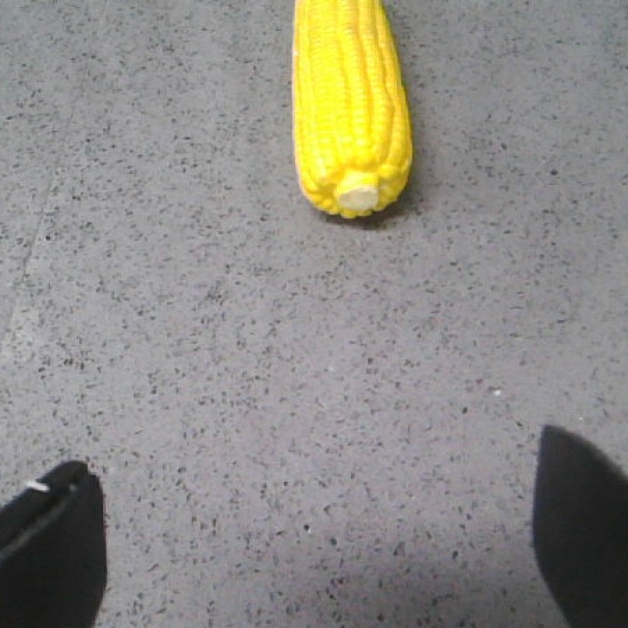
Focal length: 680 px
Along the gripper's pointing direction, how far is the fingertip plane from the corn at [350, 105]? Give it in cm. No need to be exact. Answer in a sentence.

For the fingertips to be even with the corn at [350, 105], the arm must advance 20 centimetres.

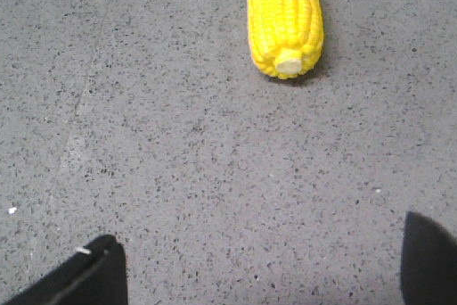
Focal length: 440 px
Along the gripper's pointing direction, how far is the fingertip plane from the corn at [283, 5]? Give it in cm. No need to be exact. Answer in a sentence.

For the fingertips to be even with the corn at [283, 5], the arm must advance 20 centimetres.

